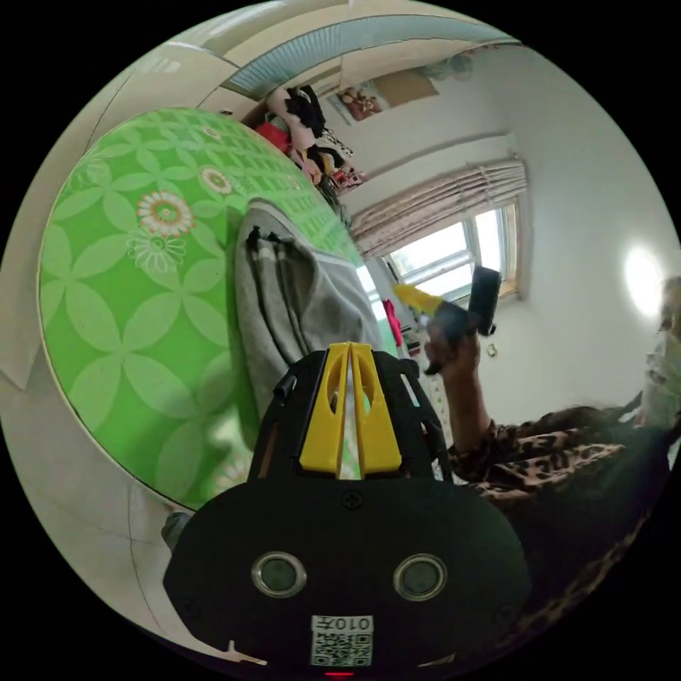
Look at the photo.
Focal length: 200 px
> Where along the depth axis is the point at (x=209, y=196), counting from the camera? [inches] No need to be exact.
About 9 in from the camera.
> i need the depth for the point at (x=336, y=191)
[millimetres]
The point at (x=336, y=191) sits about 2003 mm away.
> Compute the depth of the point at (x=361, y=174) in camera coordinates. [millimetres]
Maybe 1886 mm.
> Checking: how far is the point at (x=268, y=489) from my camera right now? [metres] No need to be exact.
That's 0.05 m.
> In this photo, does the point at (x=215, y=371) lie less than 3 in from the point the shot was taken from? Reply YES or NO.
NO
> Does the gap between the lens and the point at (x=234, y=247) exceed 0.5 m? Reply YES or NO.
NO
